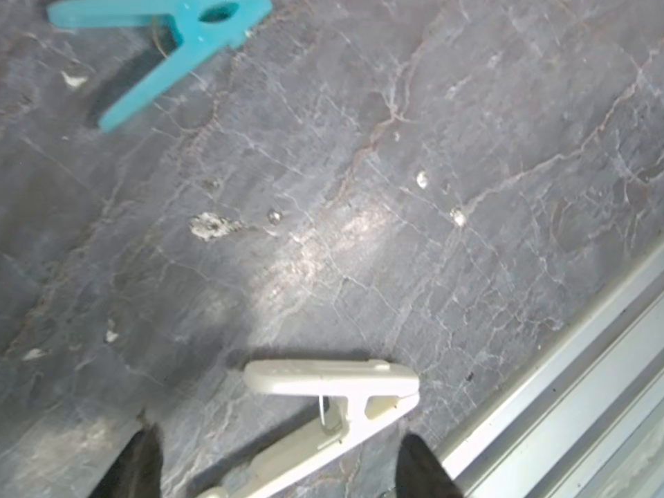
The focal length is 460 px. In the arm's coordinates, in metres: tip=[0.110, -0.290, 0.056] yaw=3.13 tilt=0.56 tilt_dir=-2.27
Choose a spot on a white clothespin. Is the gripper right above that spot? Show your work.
White clothespin: pixel (317, 426)
Spot straight below the gripper: (214, 362)
Gap right in the picture ≈ 0.032 m
Gap up in the picture ≈ -0.023 m
Picture right, in the arm's axes = (cos(yaw), sin(yaw)) = (cos(3.13), sin(3.13)) = (-1.000, 0.012)
Picture up, in the arm's axes = (-sin(yaw), cos(yaw)) = (-0.012, -1.000)
Move = gap right × picture right + gap up × picture up = 0.032 × (-1.000, 0.012) + (-0.023) × (-0.012, -1.000) = (-0.032, 0.023) m
New position = tip + move = (0.110, -0.290) + (-0.032, 0.023) = (0.078, -0.267) m
Length of the move = √((-0.032)² + 0.023²) = 0.039 m
Lined up (within 0.02 m)? 0.039 ≥ 0.02, so no
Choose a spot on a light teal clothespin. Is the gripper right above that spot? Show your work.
Light teal clothespin: pixel (182, 38)
Spot straight below the gripper: (214, 362)
Gap right in the picture ≈ -0.011 m
Gap up in the picture ≈ 0.086 m
Picture right, in the arm's axes = (cos(yaw), sin(yaw)) = (cos(3.13), sin(3.13)) = (-1.000, 0.012)
Picture up, in the arm's axes = (-sin(yaw), cos(yaw)) = (-0.012, -1.000)
Move = gap right × picture right + gap up × picture up = -0.011 × (-1.000, 0.012) + 0.086 × (-0.012, -1.000) = (0.010, -0.086) m
New position = tip + move = (0.110, -0.290) + (0.010, -0.086) = (0.120, -0.376) m
Length of the move = √(0.010² + (-0.086)²) = 0.087 m
Lined up (within 0.02 m)? 0.087 ≥ 0.02, so no
